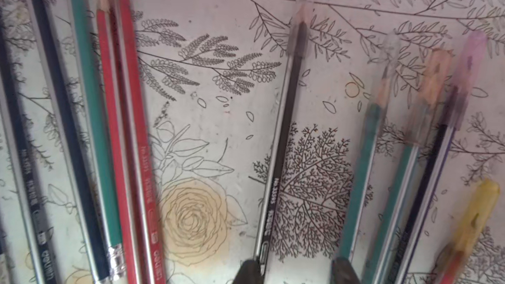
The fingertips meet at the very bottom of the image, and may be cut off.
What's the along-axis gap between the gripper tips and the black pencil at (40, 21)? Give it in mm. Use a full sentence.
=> Ignoring sideways offset, the black pencil at (40, 21) is ahead of the fingertips along the gripper's pointing direction by 80 mm.
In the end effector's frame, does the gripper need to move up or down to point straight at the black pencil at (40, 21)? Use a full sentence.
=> For pointing at the black pencil at (40, 21), the required vertical shift in the gripper's own frame is up.
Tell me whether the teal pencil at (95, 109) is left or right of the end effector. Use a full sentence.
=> Measured against the claw, the teal pencil at (95, 109) lies left.
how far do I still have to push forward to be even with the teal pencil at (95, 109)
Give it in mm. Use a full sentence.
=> Projected onto the approach axis, the distance from the fingertips to the teal pencil at (95, 109) comes to 61 mm.
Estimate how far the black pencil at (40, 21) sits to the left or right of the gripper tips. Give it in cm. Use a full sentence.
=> The off-center distance of the black pencil at (40, 21) from the gripper centerline is 12.3 cm to the left.
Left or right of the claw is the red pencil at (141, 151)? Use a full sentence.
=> The red pencil at (141, 151) lies to the gripper's left.
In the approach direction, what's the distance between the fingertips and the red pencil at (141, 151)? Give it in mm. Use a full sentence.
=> The remaining forward travel before the fingers are even with the red pencil at (141, 151) is 52 mm.
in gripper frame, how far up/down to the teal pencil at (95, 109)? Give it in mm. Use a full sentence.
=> For the arm to point straight at the teal pencil at (95, 109), its up/down shift in the gripper frame is 27 mm up.
